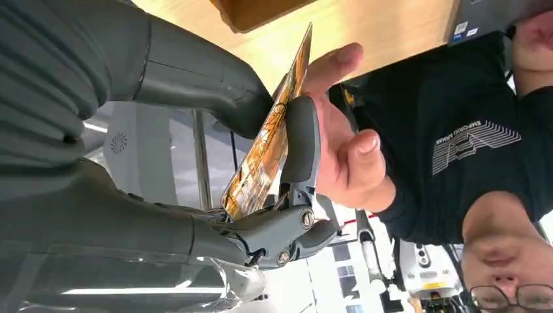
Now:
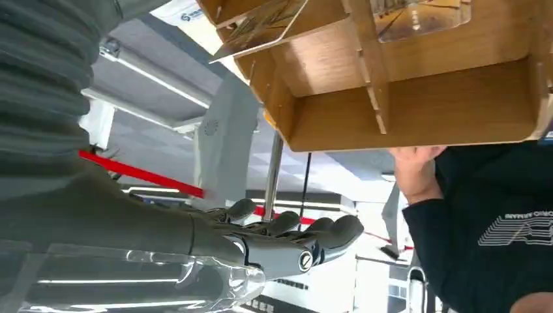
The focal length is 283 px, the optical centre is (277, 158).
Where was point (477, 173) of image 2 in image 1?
[402, 112]
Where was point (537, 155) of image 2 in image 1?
[444, 83]
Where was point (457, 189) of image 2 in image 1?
[390, 132]
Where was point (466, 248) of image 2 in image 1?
[414, 181]
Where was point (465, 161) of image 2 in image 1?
[389, 105]
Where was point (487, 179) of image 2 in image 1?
[413, 115]
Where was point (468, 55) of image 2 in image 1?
out of view
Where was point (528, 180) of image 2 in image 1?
[444, 105]
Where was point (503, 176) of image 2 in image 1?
[424, 108]
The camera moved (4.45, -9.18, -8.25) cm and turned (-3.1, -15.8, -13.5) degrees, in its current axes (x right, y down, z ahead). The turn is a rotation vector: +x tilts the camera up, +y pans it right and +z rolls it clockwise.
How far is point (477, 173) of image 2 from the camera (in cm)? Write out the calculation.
In image 1: (402, 112)
Lens distortion: small
With the camera's turn undone = (402, 112) rotated by (3.1, 15.8, 13.5) degrees = (524, 133)
Parallax in x = 524 - 477 = 47 px
Pixels from centre = 524 - 277 = 247 px
Depth = (focal length * move right - pixels from centre * move ahead) / parallax = (283 * 4.45 - 247 * (-8.25)) / 47 = (1259.35 - (-2037.75)) / 47 = 3297.1 / 47 = 70.2 cm
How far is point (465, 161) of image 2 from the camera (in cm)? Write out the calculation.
In image 1: (389, 105)
Lens distortion: small
With the camera's turn undone = (389, 105) rotated by (3.1, 15.8, 13.5) degrees = (508, 121)
Parallax in x = 508 - 465 = 43 px
Pixels from centre = 508 - 277 = 231 px
Depth = (focal length * move right - pixels from centre * move ahead) / parallax = (283 * 4.45 - 231 * (-8.25)) / 43 = (1259.35 - (-1905.75)) / 43 = 3165.1 / 43 = 73.6 cm
